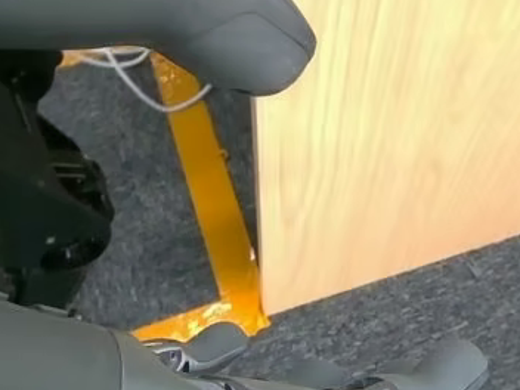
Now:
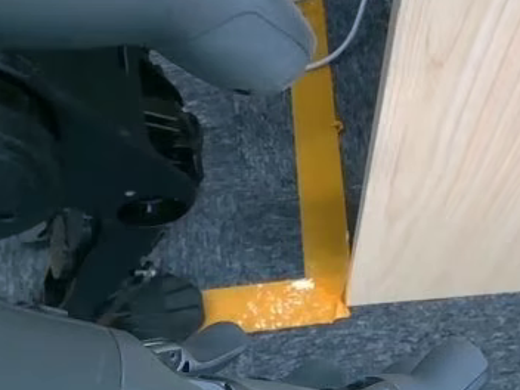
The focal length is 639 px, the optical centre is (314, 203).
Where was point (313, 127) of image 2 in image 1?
[200, 160]
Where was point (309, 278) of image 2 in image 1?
[225, 299]
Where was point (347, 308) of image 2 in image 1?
[267, 317]
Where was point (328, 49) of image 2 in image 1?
[199, 88]
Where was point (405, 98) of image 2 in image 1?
[275, 109]
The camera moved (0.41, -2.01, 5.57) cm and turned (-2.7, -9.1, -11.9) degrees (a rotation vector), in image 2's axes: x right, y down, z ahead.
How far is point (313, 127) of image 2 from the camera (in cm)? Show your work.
Same point in image 1: (200, 160)
Lens distortion: small
Without the rotation = (200, 160) rotated by (2.7, 9.1, 11.9) degrees = (316, 119)
Shift in y = 119 - 127 = -8 px, too small to triangulate
Depth by eye ~ 91.1 cm
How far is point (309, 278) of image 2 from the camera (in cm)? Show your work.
Same point in image 1: (225, 299)
Lens distortion: small
Without the rotation = (225, 299) rotated by (2.7, 9.1, 11.9) degrees = (312, 258)
Shift in y = 258 - 278 = -20 px
Pixels from centre = 258 - 203 = 55 px
Depth = (focal length * move down - pixels from centre * move ahead) / shift = (639 * (-2.01) - 55 * 5.57) / (-20) = (-1284.39 - 306.35) / (-20) = -1590.74 / (-20) = 79.5 cm
